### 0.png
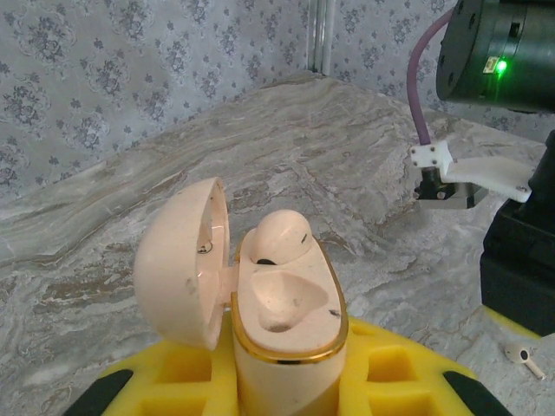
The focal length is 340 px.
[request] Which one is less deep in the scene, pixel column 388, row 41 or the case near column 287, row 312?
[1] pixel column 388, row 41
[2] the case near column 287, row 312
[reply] 2
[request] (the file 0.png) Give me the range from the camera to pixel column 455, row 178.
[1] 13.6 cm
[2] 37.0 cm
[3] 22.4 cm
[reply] 3
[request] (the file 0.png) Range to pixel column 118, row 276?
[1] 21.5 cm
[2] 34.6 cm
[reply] 2
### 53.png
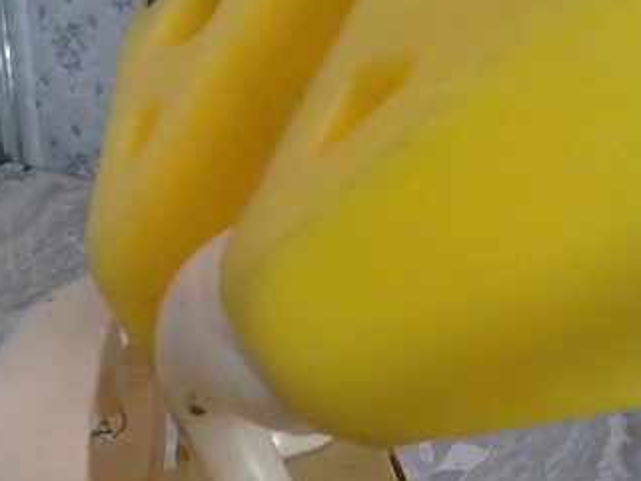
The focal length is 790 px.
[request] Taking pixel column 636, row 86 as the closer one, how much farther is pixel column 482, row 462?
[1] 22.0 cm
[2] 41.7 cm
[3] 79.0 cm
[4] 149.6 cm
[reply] 2
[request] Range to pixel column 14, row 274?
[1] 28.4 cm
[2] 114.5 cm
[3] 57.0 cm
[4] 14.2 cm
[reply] 3
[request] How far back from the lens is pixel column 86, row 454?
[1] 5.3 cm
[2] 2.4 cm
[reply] 1
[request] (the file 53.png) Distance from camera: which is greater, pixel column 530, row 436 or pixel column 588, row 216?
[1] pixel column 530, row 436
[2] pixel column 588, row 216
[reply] 1
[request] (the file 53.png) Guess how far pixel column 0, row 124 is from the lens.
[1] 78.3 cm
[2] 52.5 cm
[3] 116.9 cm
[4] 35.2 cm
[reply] 1
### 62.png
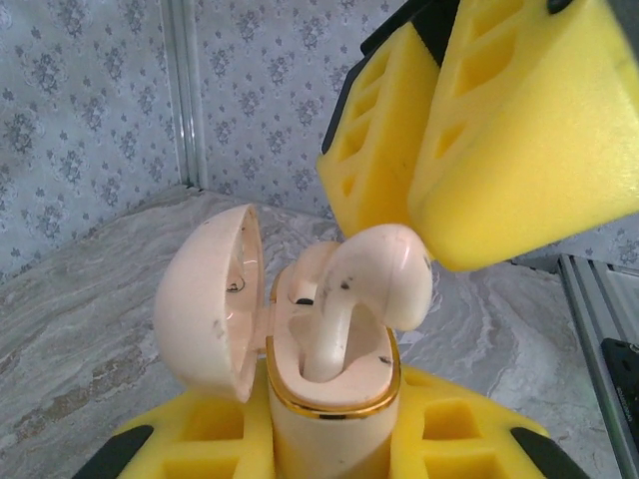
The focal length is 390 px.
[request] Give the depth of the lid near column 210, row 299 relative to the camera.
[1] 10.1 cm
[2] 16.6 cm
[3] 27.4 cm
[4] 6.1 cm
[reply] 4
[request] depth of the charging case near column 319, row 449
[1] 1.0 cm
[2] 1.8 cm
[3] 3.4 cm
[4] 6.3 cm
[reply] 4
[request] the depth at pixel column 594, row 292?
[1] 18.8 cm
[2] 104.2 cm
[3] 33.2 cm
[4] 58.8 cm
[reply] 4
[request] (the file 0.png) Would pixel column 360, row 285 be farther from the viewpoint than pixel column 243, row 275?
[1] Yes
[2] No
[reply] 1
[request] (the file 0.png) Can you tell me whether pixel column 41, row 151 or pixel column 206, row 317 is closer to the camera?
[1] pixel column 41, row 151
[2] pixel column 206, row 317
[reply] 2
